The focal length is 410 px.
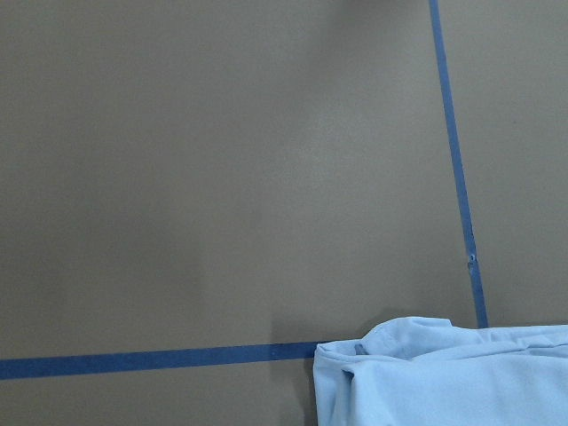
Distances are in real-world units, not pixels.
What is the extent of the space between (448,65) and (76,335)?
365mm

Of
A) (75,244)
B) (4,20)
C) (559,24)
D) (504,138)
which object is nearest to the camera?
(75,244)

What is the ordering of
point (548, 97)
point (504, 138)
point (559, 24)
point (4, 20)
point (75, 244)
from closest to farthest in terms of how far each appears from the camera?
point (75, 244)
point (4, 20)
point (504, 138)
point (548, 97)
point (559, 24)

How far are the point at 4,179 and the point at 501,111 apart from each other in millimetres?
399

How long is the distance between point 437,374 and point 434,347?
22 mm

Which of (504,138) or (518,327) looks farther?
(504,138)

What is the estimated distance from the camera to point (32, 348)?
22.1 cm

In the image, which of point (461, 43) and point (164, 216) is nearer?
point (164, 216)

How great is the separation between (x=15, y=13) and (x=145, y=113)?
103 millimetres

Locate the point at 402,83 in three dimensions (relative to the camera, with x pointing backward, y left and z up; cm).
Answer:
(-35.5, -10.1, 11.3)

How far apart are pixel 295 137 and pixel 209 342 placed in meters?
0.16

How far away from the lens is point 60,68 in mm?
265

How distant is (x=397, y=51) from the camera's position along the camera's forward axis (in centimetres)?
36.2

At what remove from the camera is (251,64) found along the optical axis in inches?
12.27

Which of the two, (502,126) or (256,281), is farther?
(502,126)

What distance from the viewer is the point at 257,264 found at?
0.27 m

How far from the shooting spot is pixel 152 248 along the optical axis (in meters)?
0.25

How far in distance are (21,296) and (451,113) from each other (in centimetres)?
34.7

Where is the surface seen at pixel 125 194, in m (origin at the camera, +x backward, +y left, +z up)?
(-0.258, 0.099, 0.013)

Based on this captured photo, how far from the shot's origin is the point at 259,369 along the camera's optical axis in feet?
0.84

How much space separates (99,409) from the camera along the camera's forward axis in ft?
0.73

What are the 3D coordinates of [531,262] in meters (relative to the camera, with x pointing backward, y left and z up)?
(-0.348, -0.208, -0.040)

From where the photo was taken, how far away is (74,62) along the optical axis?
0.27 metres
